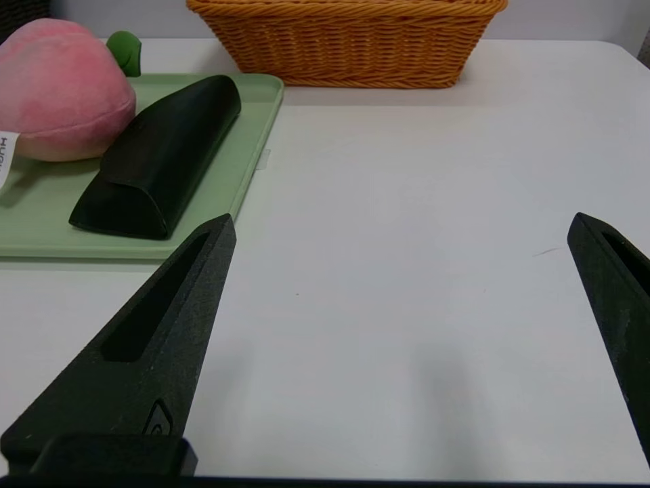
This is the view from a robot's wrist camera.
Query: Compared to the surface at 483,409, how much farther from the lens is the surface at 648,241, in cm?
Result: 7.0 cm.
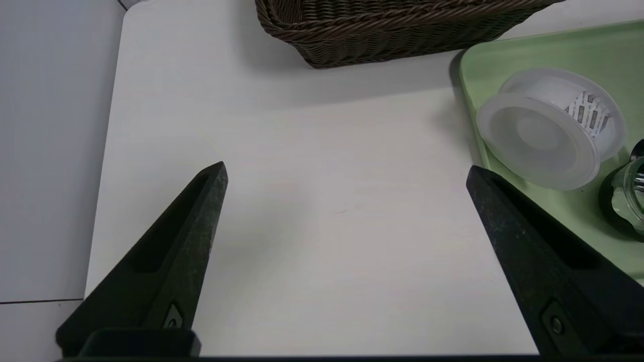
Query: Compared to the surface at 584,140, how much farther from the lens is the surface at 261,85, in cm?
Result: 16.2 cm.
